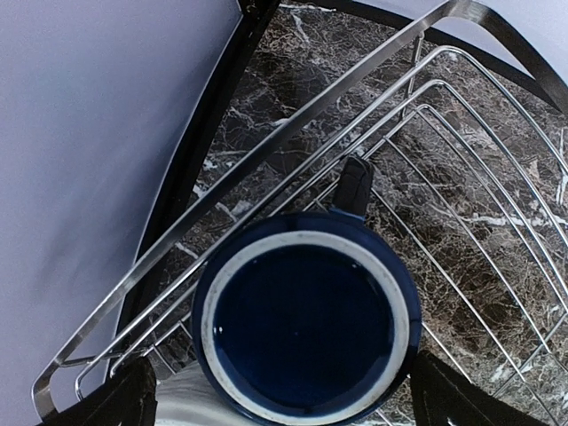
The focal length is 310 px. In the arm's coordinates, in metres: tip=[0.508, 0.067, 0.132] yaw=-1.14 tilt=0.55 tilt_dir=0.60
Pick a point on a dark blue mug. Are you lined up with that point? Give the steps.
Dark blue mug: pixel (306, 326)
Where the gripper would land: (284, 372)
Gap right in the image ≈ 0.008 m
Gap up in the image ≈ 0.016 m
Image right, in the arm's axes = (cos(yaw), sin(yaw)) = (cos(-1.14), sin(-1.14)) = (0.418, -0.909)
Image up, in the arm's axes = (-sin(yaw), cos(yaw)) = (0.909, 0.418)
Move = gap right × image right + gap up × image up = 0.008 × (0.418, -0.909) + 0.016 × (0.909, 0.418) = (0.018, -0.001) m
Target = tip + move = (0.508, 0.067) + (0.018, -0.001) = (0.526, 0.066) m
Length of the move = √(0.018² + (-0.001)²) = 0.018 m
Lined up (within 0.02 m)? 0.018 < 0.02, so yes
